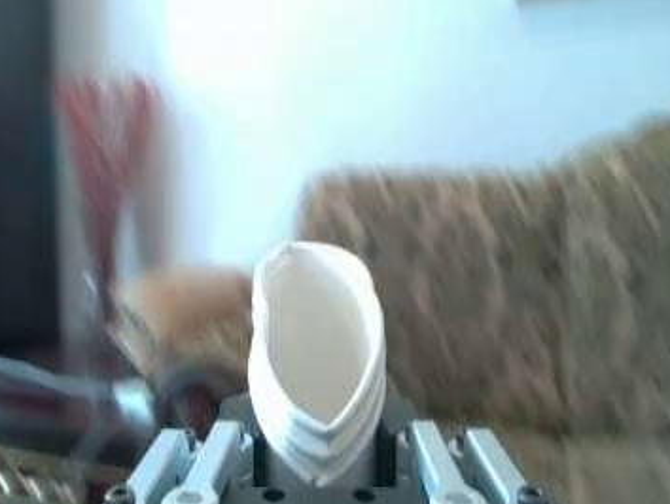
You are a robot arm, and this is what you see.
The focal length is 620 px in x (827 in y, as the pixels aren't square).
Q1. Determine the distance from the spot at pixel x=110, y=63 to the spot at pixel x=519, y=139. Measure in cm. Tell me briefly.
A1. Roughly 154 cm.

Q2. Can you tell how far the spot at pixel x=519, y=139 is from the camera? Measure in cm. Tell me briefly.
A2. The depth is 197 cm.

Q3. the depth at the spot at pixel x=110, y=63? Measure in cm. Tell me briefly.
A3. The camera is 235 cm from the spot at pixel x=110, y=63.

Q4. Tell me the distance from the viewpoint to the spot at pixel x=53, y=124. Measure in cm. Tell me briefly.
A4. I'd say 239 cm.

Q5. Next: depth of the spot at pixel x=324, y=112 minus depth of the spot at pixel x=211, y=338. Measure in cm. Tell me briefly.
A5. 75 cm, approximately.

Q6. Tell me if the spot at pixel x=175, y=387 is beyond 300 cm from the camera.
A6. No

Q7. Work out how far the spot at pixel x=640, y=364 is from the camera's viewpoint. Measure in cm. Tell me briefly.
A7. Its depth is about 158 cm.

